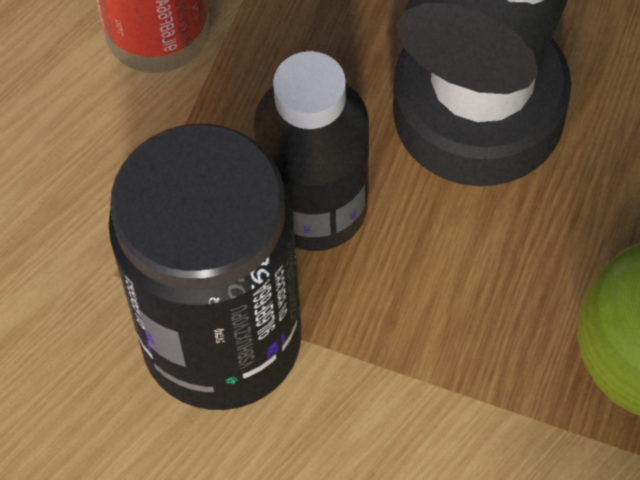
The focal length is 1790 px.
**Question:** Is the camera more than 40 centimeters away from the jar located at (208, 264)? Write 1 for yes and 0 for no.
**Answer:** 1

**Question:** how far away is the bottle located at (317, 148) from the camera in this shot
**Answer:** 75.8 centimeters

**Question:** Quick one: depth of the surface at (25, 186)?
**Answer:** 85.2 centimeters

